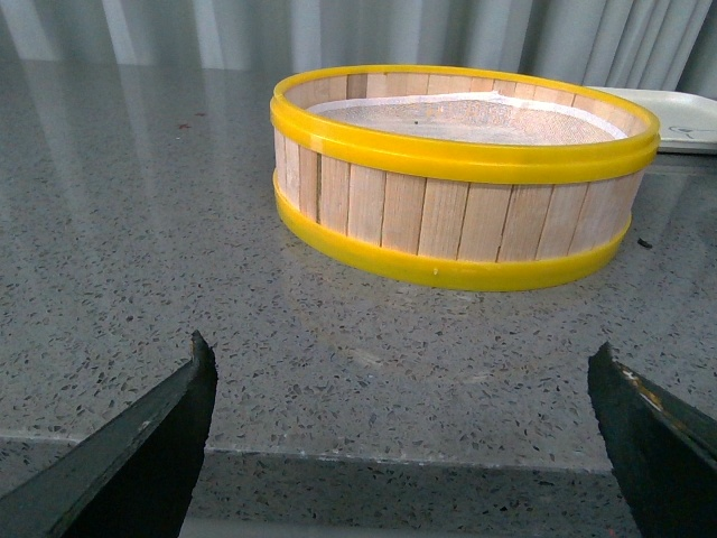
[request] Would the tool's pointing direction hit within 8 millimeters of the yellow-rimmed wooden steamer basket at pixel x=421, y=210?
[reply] No
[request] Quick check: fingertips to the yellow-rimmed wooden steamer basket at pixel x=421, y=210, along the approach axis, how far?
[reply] Approx. 106 millimeters
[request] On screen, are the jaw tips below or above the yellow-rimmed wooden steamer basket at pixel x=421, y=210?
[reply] Below
